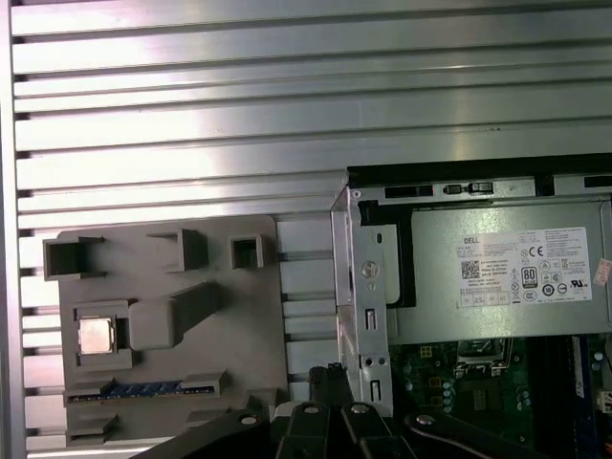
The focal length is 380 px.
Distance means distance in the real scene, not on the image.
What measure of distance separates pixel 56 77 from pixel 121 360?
0.968 feet

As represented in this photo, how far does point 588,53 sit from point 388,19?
20.7cm

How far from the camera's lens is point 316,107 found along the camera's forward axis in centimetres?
38.3

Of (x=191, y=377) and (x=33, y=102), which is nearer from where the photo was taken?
(x=191, y=377)

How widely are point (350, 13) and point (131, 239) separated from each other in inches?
12.54

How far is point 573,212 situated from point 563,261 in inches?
1.14

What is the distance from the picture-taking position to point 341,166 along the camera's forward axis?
0.380m

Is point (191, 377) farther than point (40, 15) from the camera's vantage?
No

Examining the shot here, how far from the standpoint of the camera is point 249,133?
382 millimetres

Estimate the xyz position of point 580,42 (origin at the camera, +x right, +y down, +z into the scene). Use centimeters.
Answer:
(28.0, -19.6, 38.2)

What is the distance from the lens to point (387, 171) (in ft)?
0.680

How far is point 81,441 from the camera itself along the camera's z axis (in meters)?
0.343

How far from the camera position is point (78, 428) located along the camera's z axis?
346 millimetres

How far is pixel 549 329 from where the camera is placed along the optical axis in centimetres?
21.6

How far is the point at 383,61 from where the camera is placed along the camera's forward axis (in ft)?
1.258

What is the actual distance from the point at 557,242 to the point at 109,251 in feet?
1.231

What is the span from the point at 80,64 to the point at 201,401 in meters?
0.363

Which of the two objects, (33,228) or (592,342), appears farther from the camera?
(33,228)

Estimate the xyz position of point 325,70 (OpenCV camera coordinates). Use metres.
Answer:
(0.020, -0.167, 0.384)

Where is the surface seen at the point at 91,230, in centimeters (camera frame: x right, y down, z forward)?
(-21.5, -0.3, 37.5)

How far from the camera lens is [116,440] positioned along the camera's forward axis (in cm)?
36.5
